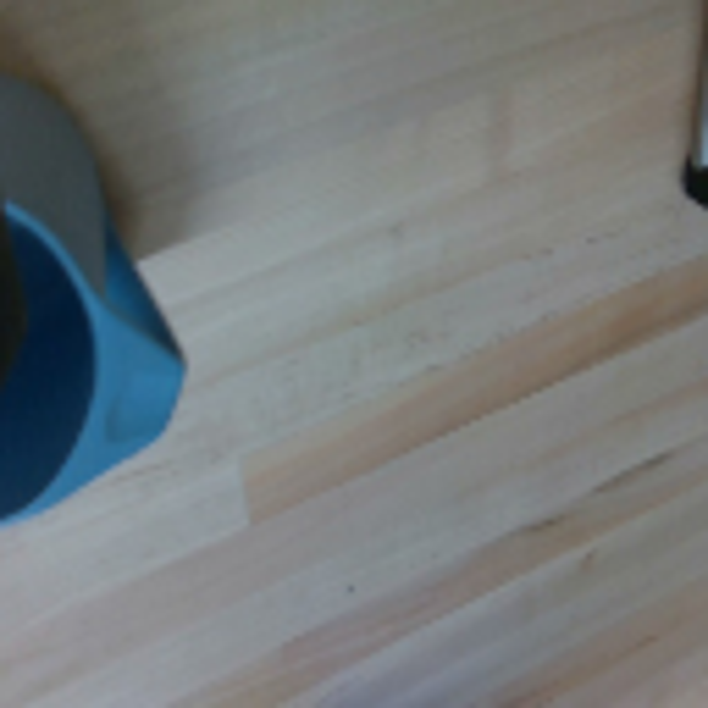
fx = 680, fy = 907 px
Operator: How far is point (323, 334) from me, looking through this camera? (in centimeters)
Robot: 36.6 centimeters.
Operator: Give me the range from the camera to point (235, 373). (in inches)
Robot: 14.1 inches.
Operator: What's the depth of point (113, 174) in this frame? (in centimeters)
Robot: 30.9 centimeters.
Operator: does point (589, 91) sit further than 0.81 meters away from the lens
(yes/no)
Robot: No.
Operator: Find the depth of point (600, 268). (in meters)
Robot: 0.398 meters.
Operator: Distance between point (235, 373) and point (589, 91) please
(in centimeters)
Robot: 21.5 centimeters.
